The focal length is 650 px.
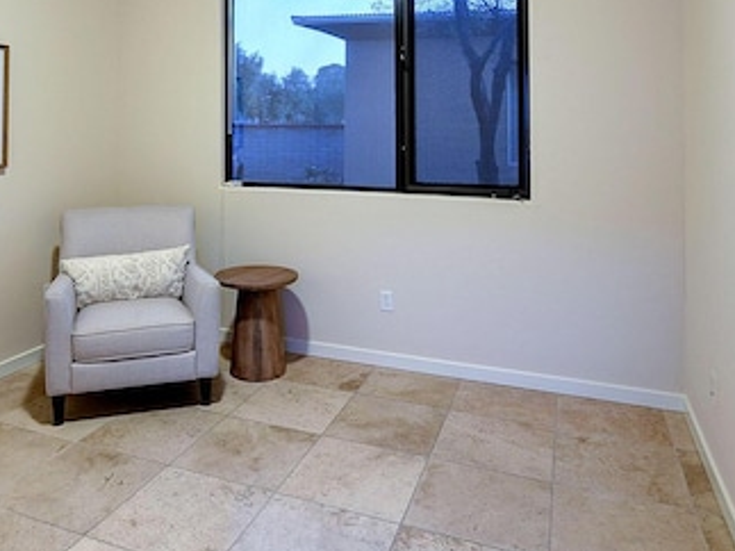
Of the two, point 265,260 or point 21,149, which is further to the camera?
point 265,260

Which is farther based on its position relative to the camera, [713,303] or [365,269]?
[365,269]

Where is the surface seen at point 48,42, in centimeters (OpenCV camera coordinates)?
(-186, -136, 345)

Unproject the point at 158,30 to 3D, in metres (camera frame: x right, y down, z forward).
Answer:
(-1.37, -1.59, 3.94)

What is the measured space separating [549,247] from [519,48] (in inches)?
41.0

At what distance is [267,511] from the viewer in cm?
241

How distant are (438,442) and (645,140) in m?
1.74

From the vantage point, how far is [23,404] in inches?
124

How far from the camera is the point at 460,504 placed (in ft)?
8.32

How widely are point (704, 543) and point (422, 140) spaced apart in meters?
2.22

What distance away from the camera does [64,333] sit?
2.84m

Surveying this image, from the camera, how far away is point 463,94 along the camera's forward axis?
355 centimetres

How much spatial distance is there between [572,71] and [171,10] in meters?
2.44

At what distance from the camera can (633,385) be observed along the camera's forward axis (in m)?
3.49

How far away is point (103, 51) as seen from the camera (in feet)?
12.7

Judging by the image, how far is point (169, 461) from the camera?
2711 millimetres

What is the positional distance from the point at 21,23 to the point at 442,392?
305cm

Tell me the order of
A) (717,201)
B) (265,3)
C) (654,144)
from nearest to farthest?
(717,201), (654,144), (265,3)

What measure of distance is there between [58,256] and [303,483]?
2.12 m

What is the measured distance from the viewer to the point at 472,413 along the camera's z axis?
3320 millimetres

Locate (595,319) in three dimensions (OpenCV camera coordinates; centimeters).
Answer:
(112, 21, 348)

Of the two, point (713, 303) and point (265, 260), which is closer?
point (713, 303)

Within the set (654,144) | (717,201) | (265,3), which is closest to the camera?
(717,201)
